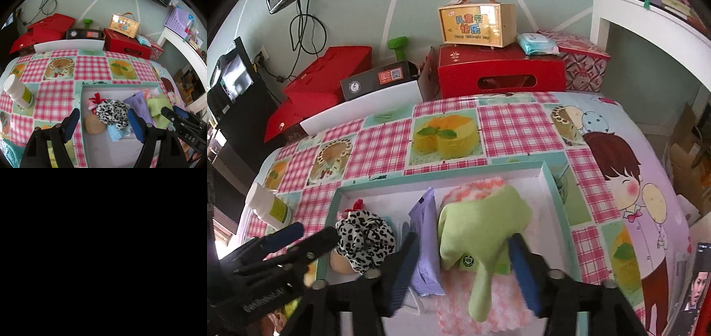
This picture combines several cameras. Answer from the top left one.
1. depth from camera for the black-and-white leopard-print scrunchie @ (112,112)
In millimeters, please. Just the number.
144
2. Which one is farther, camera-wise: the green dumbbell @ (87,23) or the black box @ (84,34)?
green dumbbell
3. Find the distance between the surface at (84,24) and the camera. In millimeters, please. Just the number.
461
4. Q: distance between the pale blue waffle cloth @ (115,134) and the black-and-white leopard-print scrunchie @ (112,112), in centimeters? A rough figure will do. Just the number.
6
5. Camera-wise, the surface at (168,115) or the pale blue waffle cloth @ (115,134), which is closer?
surface at (168,115)
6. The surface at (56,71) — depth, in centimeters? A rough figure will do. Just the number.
24
